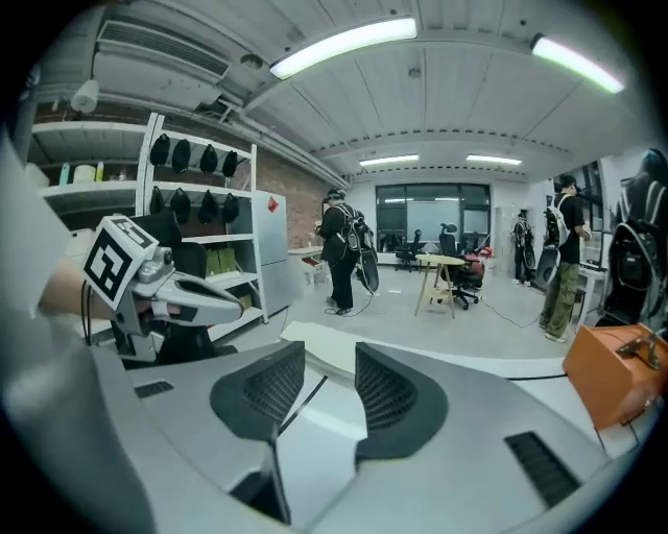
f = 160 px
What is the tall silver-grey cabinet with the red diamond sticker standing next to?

The white shelving unit

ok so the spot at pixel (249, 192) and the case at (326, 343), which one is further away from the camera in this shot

spot at pixel (249, 192)

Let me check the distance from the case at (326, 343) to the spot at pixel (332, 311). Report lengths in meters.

1.84

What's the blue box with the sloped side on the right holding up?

The box is orange, not blue; a dark metallic object sits on it

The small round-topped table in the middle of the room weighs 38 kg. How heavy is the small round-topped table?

38 kg

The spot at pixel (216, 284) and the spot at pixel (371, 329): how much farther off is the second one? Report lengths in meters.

0.38

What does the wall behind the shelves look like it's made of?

Brick

